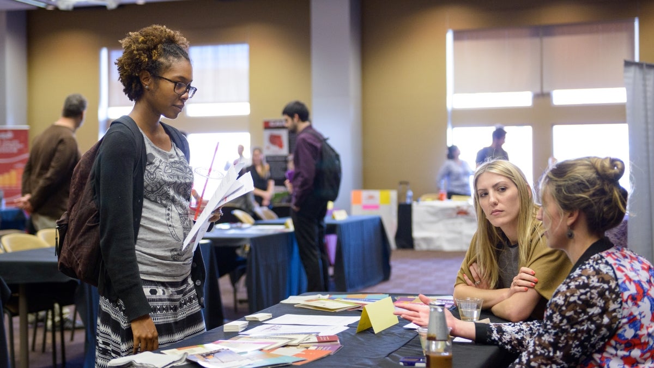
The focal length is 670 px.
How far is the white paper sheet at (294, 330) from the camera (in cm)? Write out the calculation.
Edge pixels: (248, 330), (346, 330)
True size ~ 25.5 cm
Size in the image = 346 - 248 = 98 px
Distance from the camera = focal length * true size / size in the image = 670 * 25.5 / 98 = 174.3 cm
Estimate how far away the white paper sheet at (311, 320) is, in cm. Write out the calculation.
Edge pixels: (271, 318), (357, 321)
True size ~ 24.3 cm
Size in the image = sqrt((357 - 271)**2 + (321 - 318)**2) = 86 px
Distance from the camera = focal length * true size / size in the image = 670 * 24.3 / 86 = 189.3 cm
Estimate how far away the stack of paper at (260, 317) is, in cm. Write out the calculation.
Edge pixels: (244, 317), (272, 317)
True size ~ 7.9 cm
Size in the image = 272 - 244 = 28 px
Distance from the camera = focal length * true size / size in the image = 670 * 7.9 / 28 = 189.0 cm
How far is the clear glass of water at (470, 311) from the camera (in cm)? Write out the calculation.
Edge pixels: (455, 301), (483, 301)
True size ~ 7.6 cm
Size in the image = 483 - 455 = 28 px
Distance from the camera = focal length * true size / size in the image = 670 * 7.6 / 28 = 181.9 cm
